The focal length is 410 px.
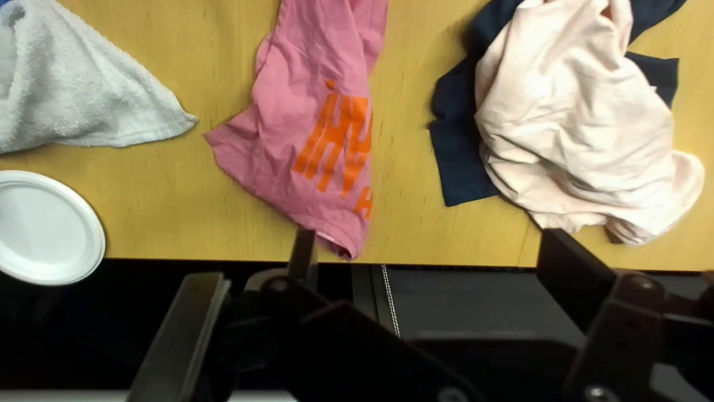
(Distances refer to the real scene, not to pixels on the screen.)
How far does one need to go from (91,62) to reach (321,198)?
0.945 feet

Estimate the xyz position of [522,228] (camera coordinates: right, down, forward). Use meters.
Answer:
(0.235, 0.038, 0.579)

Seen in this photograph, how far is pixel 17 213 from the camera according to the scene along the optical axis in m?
0.536

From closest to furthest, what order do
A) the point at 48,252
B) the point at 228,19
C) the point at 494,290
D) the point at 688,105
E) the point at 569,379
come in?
the point at 569,379, the point at 228,19, the point at 688,105, the point at 48,252, the point at 494,290

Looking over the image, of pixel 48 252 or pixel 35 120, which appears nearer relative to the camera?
pixel 35 120

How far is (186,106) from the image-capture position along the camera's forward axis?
48.4cm

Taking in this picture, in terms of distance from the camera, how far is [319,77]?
0.446 m

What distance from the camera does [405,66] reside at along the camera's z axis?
47.3 cm

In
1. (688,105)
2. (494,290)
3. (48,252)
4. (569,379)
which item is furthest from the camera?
(494,290)

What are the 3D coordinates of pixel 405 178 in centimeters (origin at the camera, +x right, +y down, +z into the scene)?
(6.3, -3.0, 53.6)

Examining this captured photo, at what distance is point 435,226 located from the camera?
571 millimetres

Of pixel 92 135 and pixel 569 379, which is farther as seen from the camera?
pixel 92 135

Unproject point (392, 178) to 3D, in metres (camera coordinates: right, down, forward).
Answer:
(0.047, -0.030, 0.536)

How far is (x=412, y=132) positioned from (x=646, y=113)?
24.6cm

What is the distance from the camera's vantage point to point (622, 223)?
54.6cm

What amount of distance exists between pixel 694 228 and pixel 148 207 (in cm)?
76.9

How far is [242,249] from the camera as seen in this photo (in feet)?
1.884

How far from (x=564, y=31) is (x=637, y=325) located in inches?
15.35

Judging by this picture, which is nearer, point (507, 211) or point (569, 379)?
point (569, 379)

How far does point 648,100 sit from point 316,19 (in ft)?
1.153

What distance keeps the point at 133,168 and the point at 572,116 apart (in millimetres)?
520

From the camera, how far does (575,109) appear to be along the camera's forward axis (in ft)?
1.423

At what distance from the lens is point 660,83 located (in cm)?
46.1
